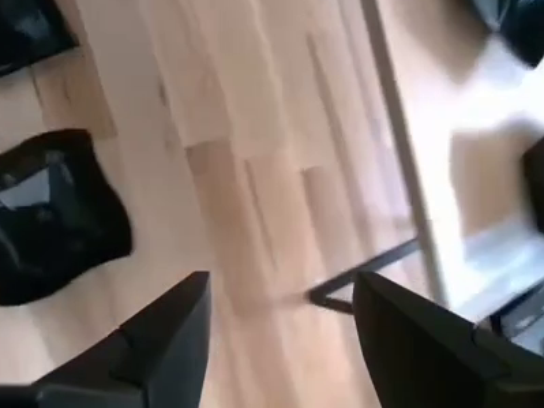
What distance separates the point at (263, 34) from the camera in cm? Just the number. 36.1
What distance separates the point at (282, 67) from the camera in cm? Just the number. 37.0
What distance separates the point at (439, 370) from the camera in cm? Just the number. 6.9
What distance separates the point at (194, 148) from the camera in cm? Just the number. 33.1
